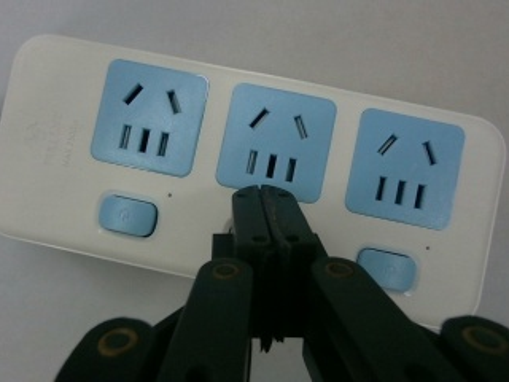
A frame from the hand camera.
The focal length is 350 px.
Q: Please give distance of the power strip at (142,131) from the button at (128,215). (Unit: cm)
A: Somewhere around 3 cm.
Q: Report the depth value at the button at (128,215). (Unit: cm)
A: 11 cm.
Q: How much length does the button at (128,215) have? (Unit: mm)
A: Around 18 mm long.
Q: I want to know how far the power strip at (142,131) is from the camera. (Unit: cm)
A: Looks like 12 cm.
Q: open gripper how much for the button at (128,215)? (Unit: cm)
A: Close to 1 cm.
